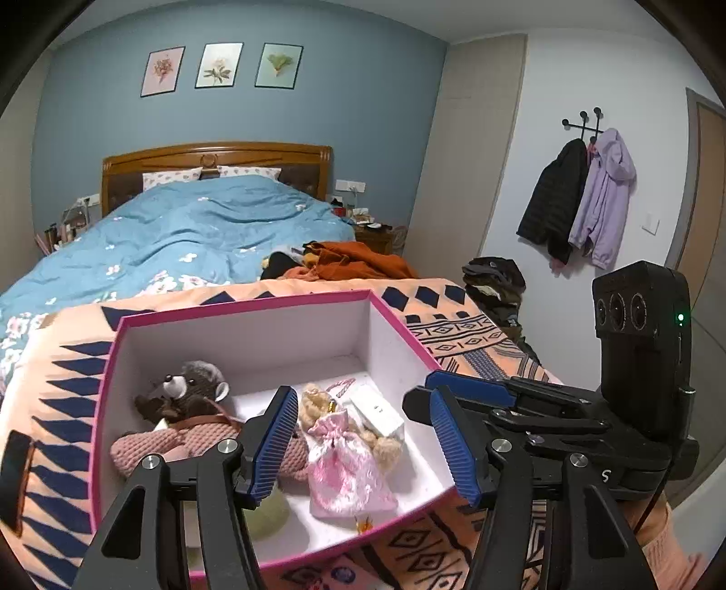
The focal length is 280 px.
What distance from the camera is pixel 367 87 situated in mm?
1592

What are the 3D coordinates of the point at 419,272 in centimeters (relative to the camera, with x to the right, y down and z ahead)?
(47.6, -41.1, 237.6)

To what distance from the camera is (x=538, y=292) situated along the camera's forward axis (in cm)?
138.1

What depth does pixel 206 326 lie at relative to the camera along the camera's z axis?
10.22 inches

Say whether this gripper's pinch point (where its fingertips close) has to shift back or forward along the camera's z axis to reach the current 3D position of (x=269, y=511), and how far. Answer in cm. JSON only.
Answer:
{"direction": "forward", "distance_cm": 2.8}

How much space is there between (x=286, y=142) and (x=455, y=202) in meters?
1.326

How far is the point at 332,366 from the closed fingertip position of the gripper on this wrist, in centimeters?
23.6

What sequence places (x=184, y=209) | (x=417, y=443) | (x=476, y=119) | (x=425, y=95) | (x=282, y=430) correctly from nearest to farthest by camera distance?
1. (x=282, y=430)
2. (x=417, y=443)
3. (x=184, y=209)
4. (x=476, y=119)
5. (x=425, y=95)

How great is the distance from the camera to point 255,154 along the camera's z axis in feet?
5.207

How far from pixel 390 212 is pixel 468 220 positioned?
0.768 meters

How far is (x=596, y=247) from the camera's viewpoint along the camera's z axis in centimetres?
93.8

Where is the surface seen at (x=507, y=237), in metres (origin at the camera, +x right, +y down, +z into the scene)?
(0.890, -0.521, 1.536)

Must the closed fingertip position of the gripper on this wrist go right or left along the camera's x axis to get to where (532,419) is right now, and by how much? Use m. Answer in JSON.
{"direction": "right", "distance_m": 0.075}

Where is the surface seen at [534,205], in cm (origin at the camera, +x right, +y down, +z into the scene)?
(94.0, -63.6, 124.6)

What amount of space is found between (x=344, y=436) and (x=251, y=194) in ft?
5.243

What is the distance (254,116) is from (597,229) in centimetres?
218.2

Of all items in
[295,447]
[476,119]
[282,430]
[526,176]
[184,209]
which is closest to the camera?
[282,430]

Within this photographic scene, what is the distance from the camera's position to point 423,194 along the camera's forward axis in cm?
219.7

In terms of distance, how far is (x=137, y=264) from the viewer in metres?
0.728

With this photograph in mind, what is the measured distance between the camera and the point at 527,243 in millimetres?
1407

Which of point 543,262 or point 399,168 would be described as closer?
point 543,262

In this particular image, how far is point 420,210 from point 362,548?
241.8 centimetres

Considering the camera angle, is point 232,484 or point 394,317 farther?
point 394,317

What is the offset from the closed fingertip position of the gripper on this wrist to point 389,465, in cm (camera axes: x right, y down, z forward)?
(2.1, 9.1, 8.9)

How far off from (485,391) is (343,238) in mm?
1141

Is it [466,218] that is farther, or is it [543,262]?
[466,218]

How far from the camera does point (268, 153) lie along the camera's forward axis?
1.624 meters
